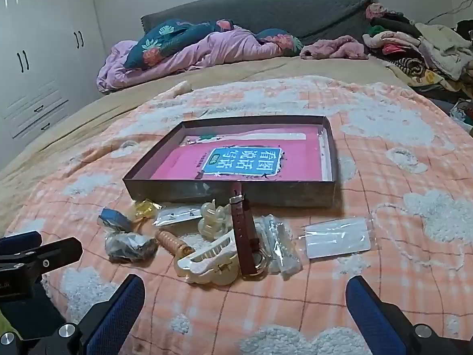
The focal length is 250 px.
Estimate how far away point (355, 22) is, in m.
1.456
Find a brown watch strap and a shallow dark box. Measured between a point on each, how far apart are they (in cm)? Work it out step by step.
Brown watch strap: pixel (246, 238), depth ≈ 24.7 cm
Shallow dark box: pixel (307, 194), depth ≈ 28.8 cm
Gap across the image ≈ 8.6 cm
Depth gap = 28.8 − 24.7 = 4.1 cm
Distance = √(gap across the image² + depth gap²) = √(8.6² + 4.1²) = 9.5 cm
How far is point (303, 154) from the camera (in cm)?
40.0
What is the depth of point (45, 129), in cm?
172.4
